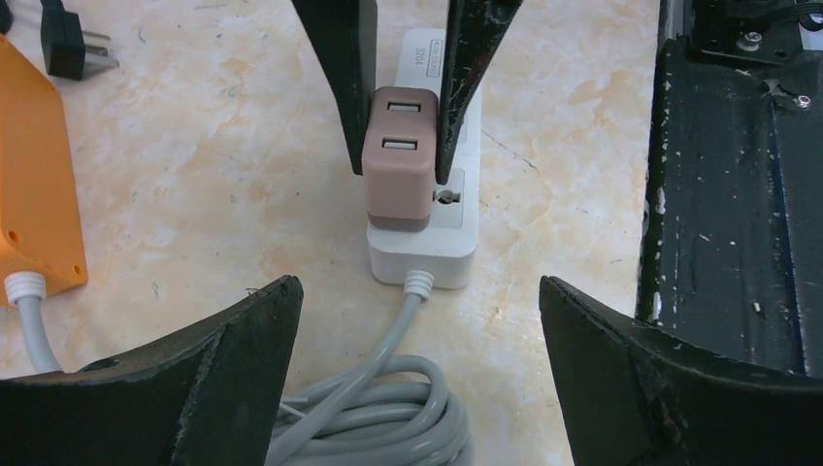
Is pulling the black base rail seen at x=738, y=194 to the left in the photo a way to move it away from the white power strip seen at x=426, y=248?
no
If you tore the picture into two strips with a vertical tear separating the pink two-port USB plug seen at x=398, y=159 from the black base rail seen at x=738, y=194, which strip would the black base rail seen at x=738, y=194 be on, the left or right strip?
right
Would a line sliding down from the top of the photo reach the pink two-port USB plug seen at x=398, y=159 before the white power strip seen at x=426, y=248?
yes
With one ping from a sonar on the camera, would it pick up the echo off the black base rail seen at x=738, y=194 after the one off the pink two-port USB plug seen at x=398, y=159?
yes
